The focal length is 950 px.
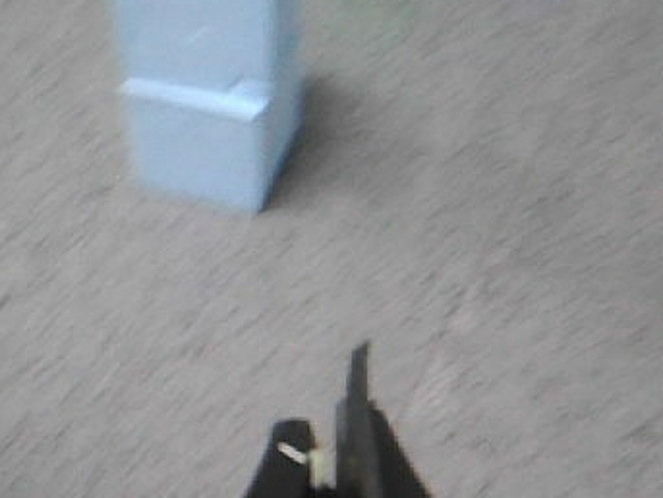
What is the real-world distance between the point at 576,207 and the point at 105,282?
0.21m

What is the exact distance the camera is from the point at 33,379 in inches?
14.42

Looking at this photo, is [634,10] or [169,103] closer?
[169,103]

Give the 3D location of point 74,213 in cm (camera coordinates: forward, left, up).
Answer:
(41.6, 11.3, 1.6)

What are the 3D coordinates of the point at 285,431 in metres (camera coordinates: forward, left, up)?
(0.109, 0.005, -0.021)

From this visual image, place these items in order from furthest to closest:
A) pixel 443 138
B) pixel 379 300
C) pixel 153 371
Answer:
pixel 443 138
pixel 379 300
pixel 153 371

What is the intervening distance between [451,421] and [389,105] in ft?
0.57

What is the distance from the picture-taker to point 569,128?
0.46 m

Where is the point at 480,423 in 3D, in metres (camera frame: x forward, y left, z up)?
(0.364, -0.056, -0.066)

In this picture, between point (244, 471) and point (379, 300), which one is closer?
point (244, 471)

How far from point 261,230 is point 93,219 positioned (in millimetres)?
74

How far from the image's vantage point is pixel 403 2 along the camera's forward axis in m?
0.52

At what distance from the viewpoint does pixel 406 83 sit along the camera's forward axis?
0.48 meters

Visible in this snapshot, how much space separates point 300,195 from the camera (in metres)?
0.43

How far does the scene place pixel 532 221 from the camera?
42.7 centimetres

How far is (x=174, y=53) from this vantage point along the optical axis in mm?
365

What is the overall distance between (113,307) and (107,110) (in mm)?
115

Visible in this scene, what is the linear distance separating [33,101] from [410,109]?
18.3 cm

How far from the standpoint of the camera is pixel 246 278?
1.312 feet

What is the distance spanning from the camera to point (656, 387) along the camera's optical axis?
37.8 centimetres

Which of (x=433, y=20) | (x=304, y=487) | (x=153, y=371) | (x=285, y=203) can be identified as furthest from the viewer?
(x=433, y=20)

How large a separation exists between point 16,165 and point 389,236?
173 mm

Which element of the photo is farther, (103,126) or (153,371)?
(103,126)
